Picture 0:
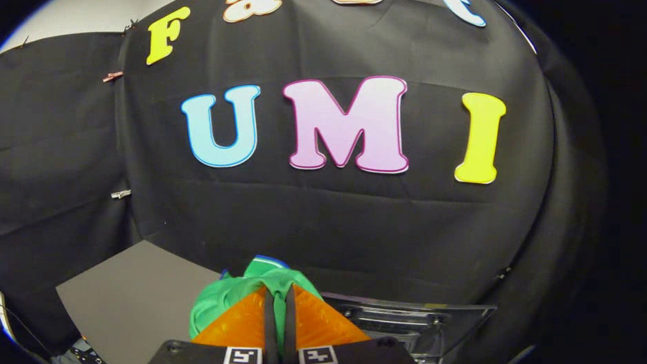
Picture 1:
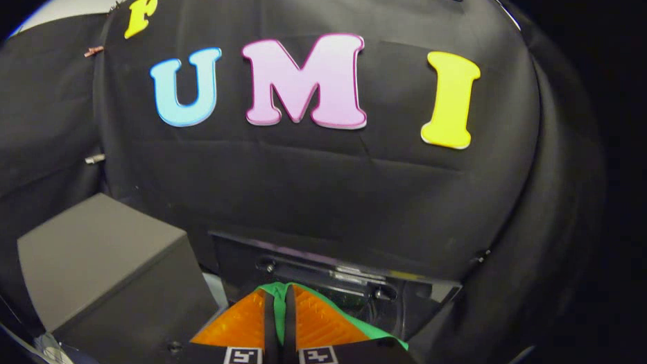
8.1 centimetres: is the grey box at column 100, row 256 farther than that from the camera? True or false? True.
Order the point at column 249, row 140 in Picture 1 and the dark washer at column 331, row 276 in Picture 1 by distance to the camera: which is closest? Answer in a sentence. That's the dark washer at column 331, row 276 in Picture 1.
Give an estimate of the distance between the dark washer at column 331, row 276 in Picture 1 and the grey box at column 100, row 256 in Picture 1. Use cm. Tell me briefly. Best guess: 37.9 centimetres.
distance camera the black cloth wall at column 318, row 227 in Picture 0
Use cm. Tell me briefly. Looks like 75.0 centimetres.
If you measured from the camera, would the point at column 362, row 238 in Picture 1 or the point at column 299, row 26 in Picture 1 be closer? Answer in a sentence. The nearer one is the point at column 299, row 26 in Picture 1.
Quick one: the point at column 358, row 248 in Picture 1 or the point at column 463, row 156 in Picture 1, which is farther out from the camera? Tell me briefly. Farther: the point at column 358, row 248 in Picture 1
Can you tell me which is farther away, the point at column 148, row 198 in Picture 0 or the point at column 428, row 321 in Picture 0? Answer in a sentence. It would be the point at column 148, row 198 in Picture 0.
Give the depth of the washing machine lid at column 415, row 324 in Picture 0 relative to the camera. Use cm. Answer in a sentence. It's roughly 27.6 centimetres from the lens.
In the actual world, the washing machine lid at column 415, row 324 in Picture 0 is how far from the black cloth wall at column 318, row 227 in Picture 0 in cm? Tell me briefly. Somewhere around 51.6 centimetres.
